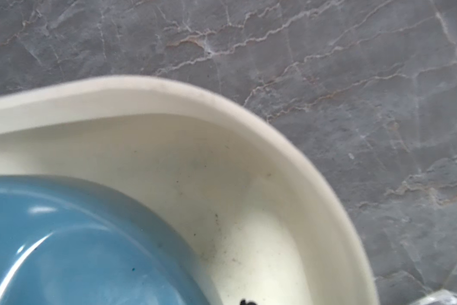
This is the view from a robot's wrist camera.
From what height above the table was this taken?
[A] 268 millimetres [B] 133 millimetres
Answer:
B
